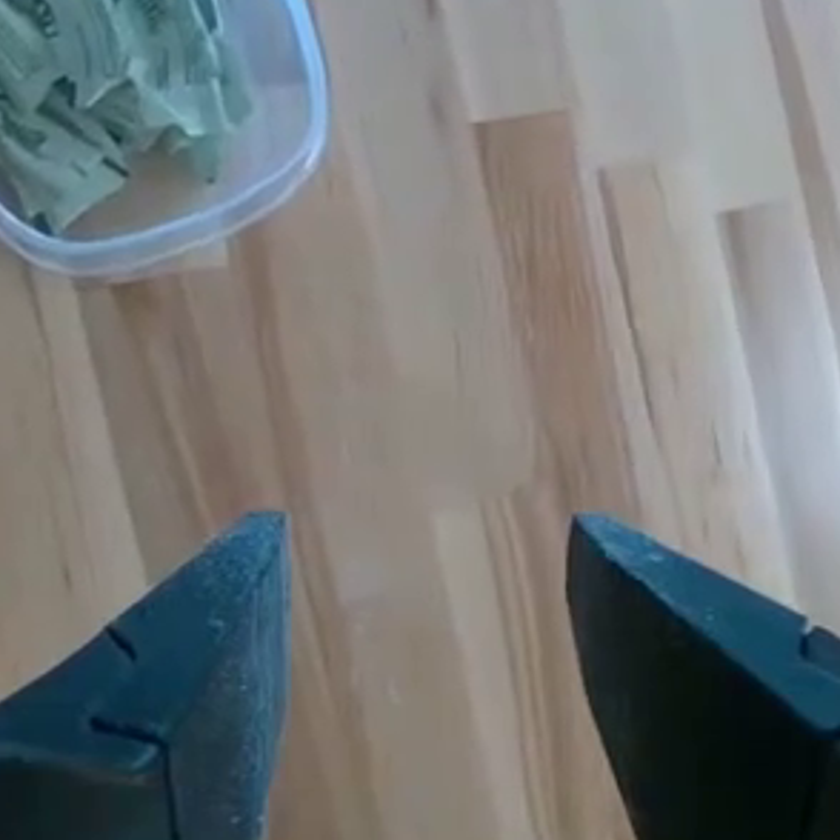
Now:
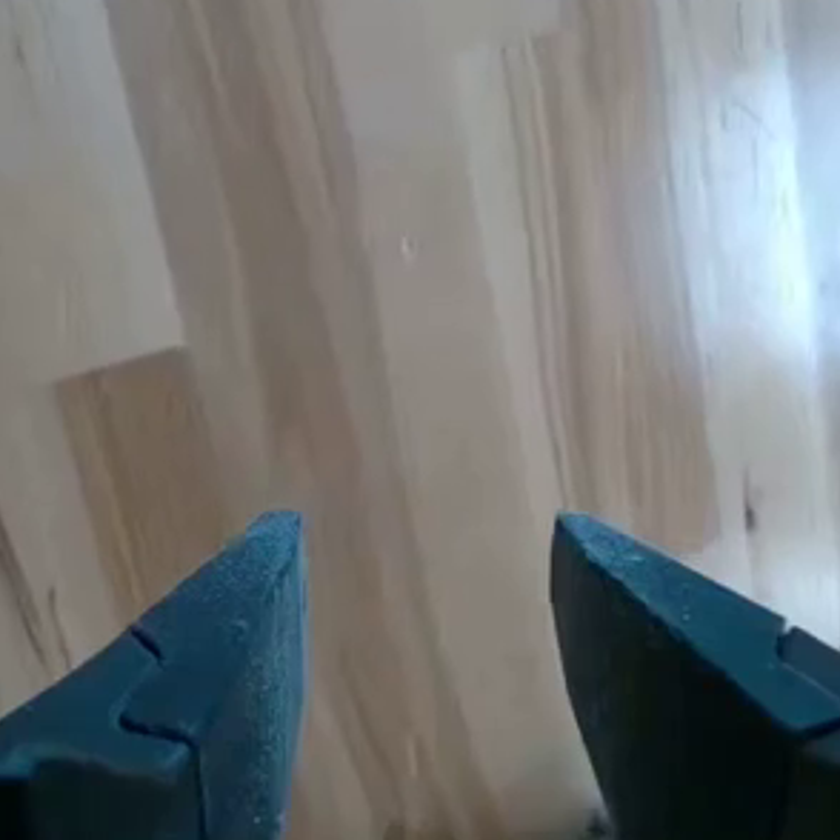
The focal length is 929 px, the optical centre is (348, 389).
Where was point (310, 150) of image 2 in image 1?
[305, 619]
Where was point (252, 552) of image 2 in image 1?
on the gripper
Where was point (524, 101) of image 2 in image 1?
[503, 547]
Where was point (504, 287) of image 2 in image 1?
[489, 712]
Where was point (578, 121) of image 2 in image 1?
[557, 556]
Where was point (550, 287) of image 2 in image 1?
[535, 706]
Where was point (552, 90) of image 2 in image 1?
[531, 533]
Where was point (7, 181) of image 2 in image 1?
hidden
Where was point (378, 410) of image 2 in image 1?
[370, 835]
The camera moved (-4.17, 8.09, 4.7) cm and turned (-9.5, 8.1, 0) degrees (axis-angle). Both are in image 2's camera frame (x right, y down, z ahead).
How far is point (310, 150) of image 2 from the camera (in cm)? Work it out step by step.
Same point in image 1: (305, 619)
Lens distortion: small
Without the rotation = (305, 619) rotated by (9.5, -8.1, 0) degrees = (174, 463)
Parallax in y = 463 - 150 = 313 px
Pixels from centre = 463 - 389 = 74 px
Depth = (focal length · move down - pixels from centre · move ahead) / parallax = (929 · 8.09 - 74 · 4.7) / 313 = (7515.61 - 347.8) / 313 = 7167.81 / 313 = 22.9 cm
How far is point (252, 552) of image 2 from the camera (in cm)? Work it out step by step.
Same point in image 1: it moves with the camera, so can't triangulate
Depth ≈ 9.4 cm
